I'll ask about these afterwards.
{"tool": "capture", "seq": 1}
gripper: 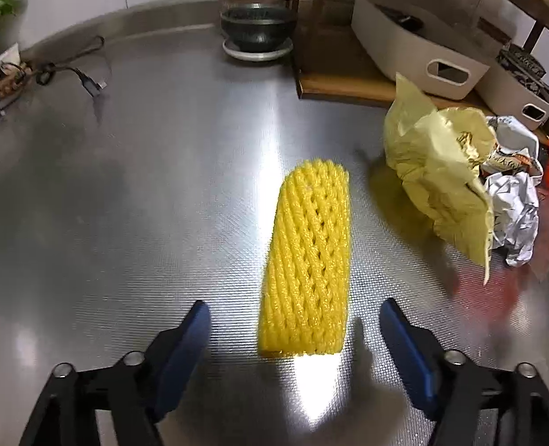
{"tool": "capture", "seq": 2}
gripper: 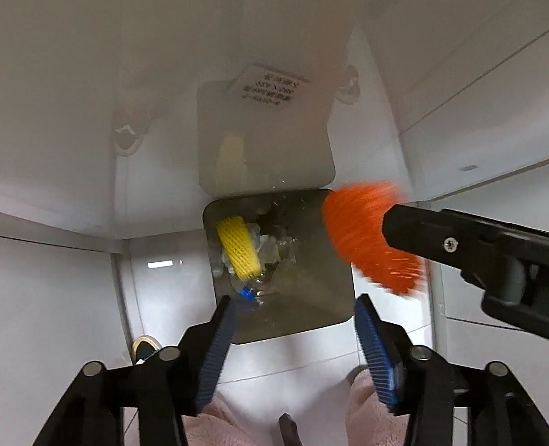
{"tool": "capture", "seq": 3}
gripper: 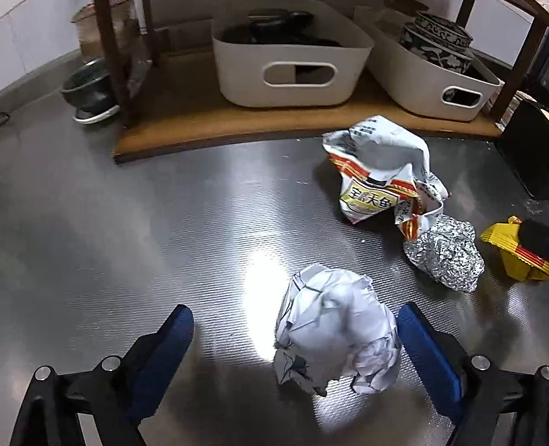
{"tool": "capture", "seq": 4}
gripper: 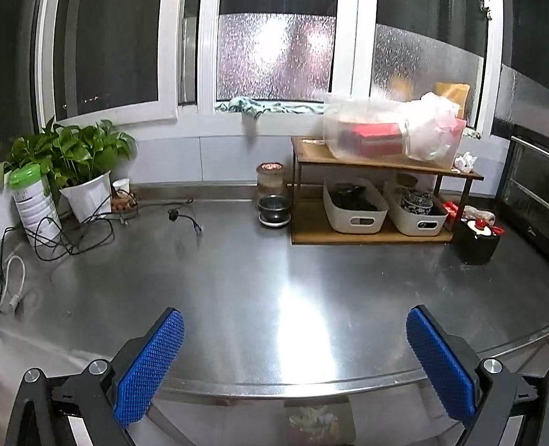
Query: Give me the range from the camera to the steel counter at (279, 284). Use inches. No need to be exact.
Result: Around 19 inches
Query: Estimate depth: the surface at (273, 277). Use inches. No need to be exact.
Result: Around 20 inches
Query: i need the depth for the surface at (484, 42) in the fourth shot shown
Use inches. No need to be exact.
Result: Around 22 inches
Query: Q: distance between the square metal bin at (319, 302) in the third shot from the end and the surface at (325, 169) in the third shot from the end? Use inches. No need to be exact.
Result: Around 8 inches
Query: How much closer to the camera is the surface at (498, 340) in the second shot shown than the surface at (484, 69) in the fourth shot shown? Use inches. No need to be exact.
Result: 5 inches
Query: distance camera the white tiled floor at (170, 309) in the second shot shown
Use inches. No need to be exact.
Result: Around 26 inches
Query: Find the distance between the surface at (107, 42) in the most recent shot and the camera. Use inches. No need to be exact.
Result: Around 22 inches
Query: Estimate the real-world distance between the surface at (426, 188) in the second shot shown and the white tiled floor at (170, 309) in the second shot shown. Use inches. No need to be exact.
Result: Around 27 inches
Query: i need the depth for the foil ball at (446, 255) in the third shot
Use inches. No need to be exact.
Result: Around 5 inches
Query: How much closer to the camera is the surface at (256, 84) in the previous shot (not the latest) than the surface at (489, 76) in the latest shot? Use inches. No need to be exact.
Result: 15 inches
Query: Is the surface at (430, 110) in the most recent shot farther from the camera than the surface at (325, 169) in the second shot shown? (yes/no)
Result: Yes
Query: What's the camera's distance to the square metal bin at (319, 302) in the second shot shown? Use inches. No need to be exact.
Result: Around 15 inches
